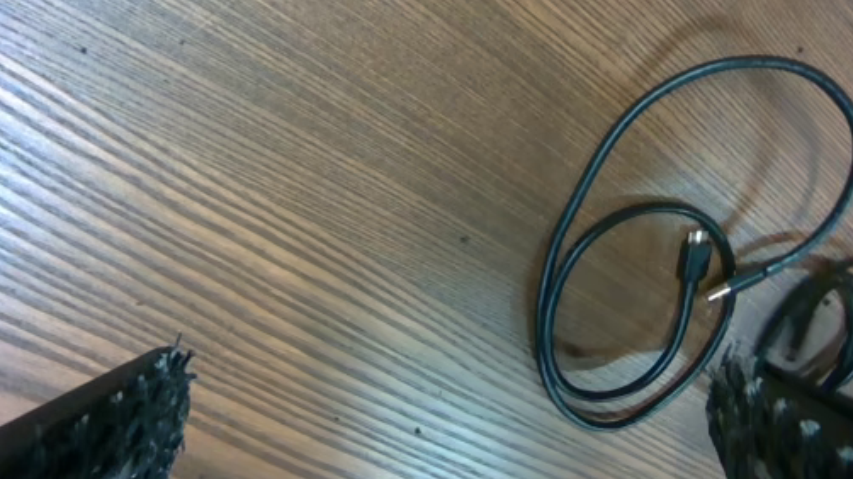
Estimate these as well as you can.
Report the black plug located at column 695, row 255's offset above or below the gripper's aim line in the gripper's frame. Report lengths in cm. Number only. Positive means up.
-8.6

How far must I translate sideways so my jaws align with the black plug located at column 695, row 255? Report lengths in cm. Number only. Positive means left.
-12.5

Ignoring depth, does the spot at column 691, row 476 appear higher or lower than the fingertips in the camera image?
lower

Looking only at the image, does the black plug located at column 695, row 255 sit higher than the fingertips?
yes

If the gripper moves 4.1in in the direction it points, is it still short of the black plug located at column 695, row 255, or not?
yes

